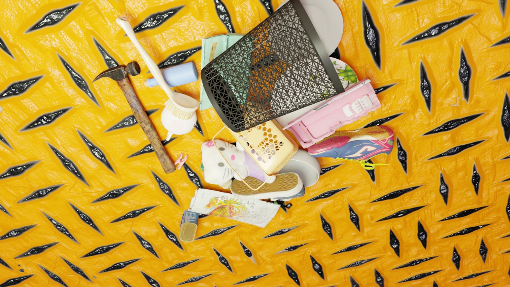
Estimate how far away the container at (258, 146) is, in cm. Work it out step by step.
Edges: (229, 125), (270, 183)
Actual span ≈ 18.0 cm
Apparent span = √((270 - 229)² + (183 - 125)²) = 71 px
Focal length ≈ 370 px
Distance from the camera = focal length × actual span / apparent span = 370 × 18.0 / 71 = 93.8 cm
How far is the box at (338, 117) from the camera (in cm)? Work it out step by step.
Edges: (294, 136), (374, 90)
Actual span ≈ 23.2 cm
Apparent span = √((374 - 294)² + (136 - 90)²) = 92 px
Distance from the camera = focal length × actual span / apparent span = 370 × 23.2 / 92 = 93.3 cm
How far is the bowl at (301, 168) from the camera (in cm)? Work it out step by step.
Edges: (286, 163), (318, 180)
Actual span ≈ 10.3 cm
Apparent span = √((318 - 286)² + (180 - 163)²) = 36 px
Distance from the camera = focal length × actual span / apparent span = 370 × 10.3 / 36 = 105.9 cm
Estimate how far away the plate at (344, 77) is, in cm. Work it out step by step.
Edges: (276, 119), (354, 72)
Actual span ≈ 23.7 cm
Apparent span = √((354 - 276)² + (119 - 72)²) = 91 px
Distance from the camera = focal length × actual span / apparent span = 370 × 23.7 / 91 = 96.4 cm
